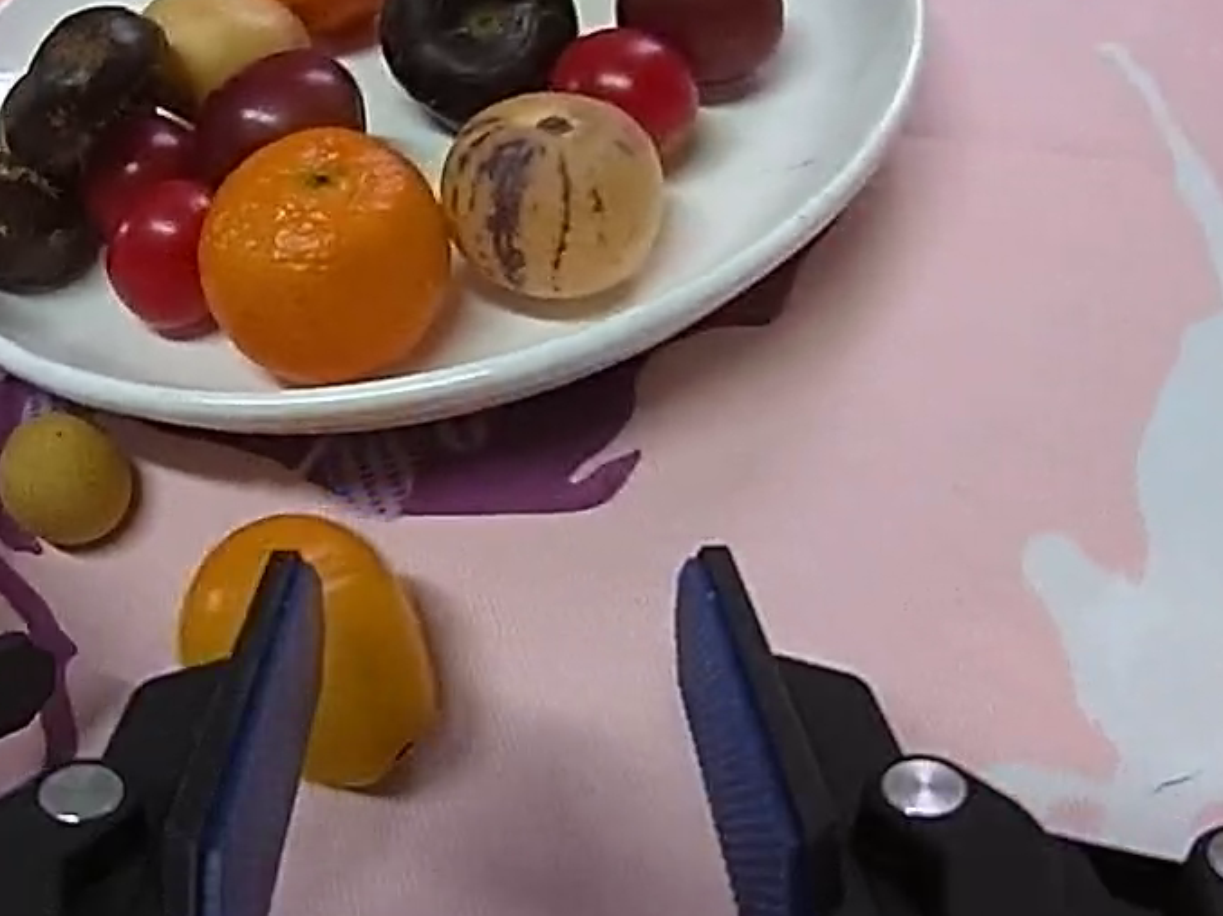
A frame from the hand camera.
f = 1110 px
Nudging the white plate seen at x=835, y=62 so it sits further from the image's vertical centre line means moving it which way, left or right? right
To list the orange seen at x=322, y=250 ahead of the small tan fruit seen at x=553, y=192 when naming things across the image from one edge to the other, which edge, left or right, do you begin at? left
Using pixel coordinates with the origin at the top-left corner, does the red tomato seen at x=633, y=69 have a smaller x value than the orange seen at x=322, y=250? no
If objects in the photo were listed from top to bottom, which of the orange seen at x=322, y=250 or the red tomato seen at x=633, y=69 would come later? the orange
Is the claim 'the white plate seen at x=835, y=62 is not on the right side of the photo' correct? no
